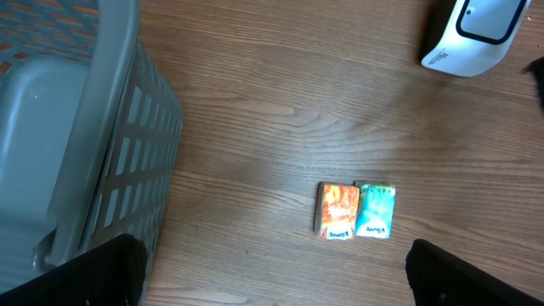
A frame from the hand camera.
Follow the gripper's pointing line: does it get within 50 millimeters of the grey plastic basket at pixel (91, 114)? (Y/N)
=> N
How far is the teal packet at pixel (376, 195) laterally from where the fingertips are?
=> 142 millimeters right
